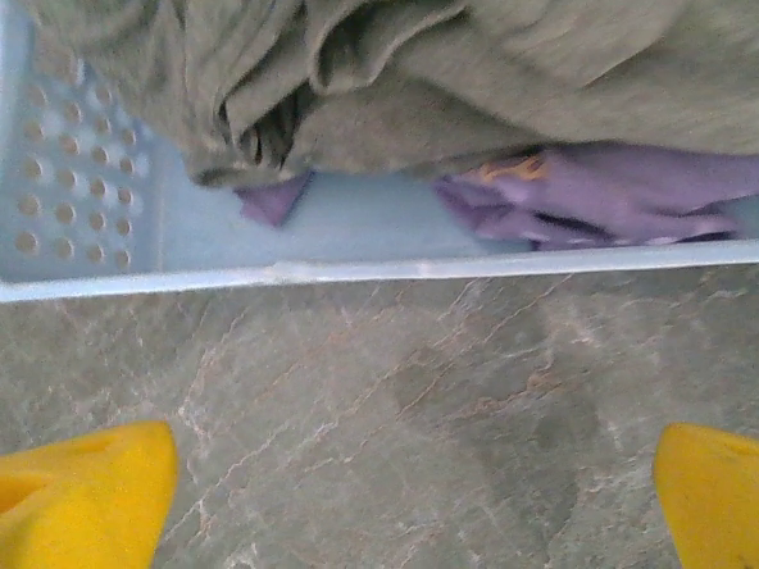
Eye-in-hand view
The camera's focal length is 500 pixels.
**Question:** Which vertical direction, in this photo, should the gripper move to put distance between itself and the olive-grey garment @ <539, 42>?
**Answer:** down

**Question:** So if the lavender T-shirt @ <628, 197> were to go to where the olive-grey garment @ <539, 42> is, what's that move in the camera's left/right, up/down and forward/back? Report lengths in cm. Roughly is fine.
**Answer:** left: 3 cm; up: 3 cm; back: 4 cm

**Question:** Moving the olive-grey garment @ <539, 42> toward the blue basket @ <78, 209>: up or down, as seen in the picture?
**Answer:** down

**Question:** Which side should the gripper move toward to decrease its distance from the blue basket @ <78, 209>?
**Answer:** left

